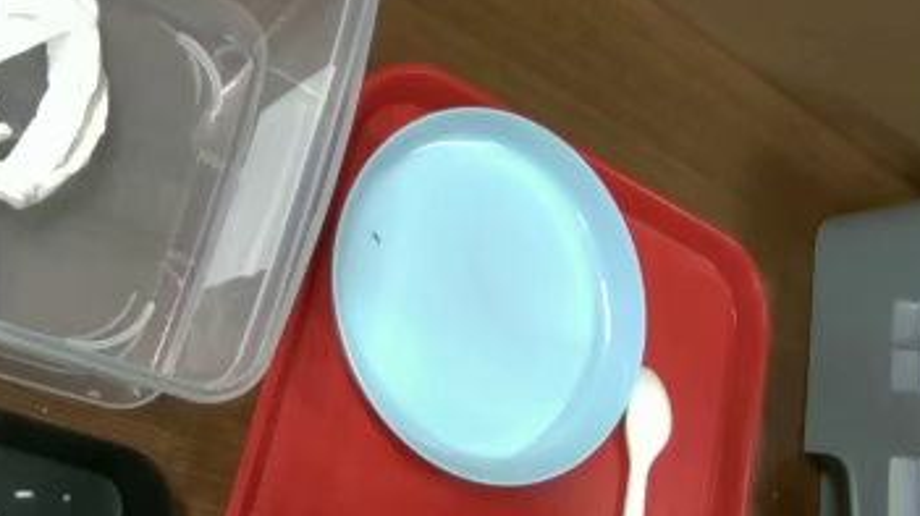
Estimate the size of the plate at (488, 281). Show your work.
True span ≈ 18.7 cm
Edge pixels: (488, 108), (488, 483)
Span in the image = 483 - 108 = 375 px
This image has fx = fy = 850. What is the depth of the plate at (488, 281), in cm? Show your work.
Depth = focal length × true span / span in the image = 850 × 18.7 / 375 = 42.4 cm
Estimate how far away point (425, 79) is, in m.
0.418
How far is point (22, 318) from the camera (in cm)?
32.2
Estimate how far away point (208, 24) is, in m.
0.372
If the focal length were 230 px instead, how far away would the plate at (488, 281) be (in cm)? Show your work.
Depth = focal length × true span / span in the image = 230 × 18.7 / 375 = 11.5 cm
